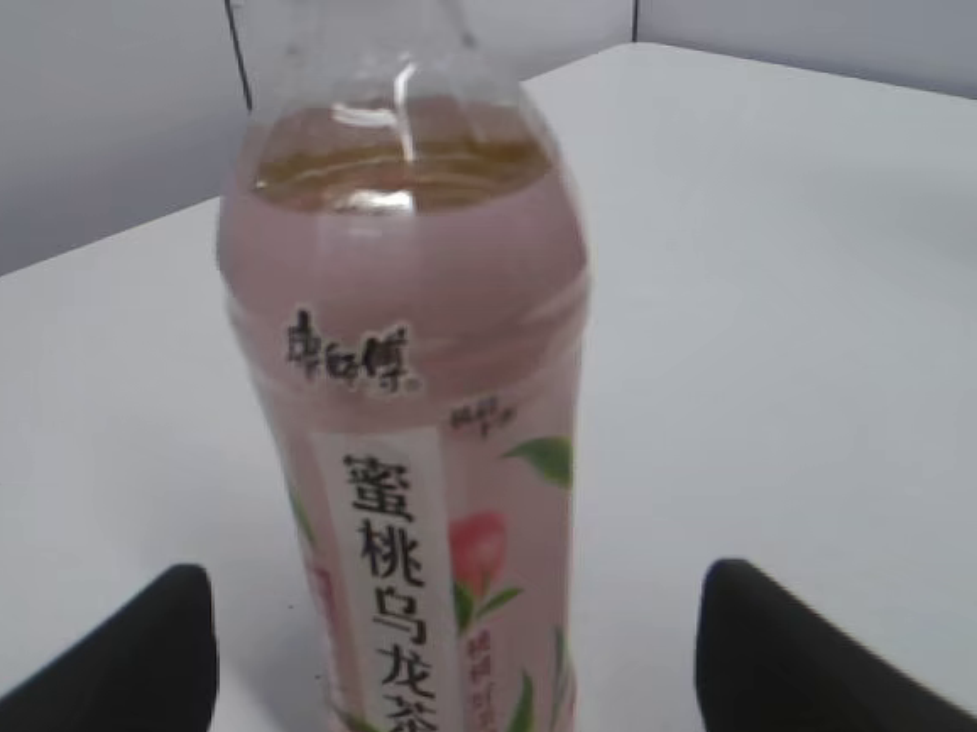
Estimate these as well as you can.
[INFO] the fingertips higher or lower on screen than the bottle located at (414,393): lower
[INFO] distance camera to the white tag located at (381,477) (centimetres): 13.1
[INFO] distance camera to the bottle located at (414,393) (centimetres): 11.9
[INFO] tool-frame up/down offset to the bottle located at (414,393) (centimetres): 3.1 up
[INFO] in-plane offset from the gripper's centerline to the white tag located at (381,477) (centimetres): 1.2 to the left; 1.4 up
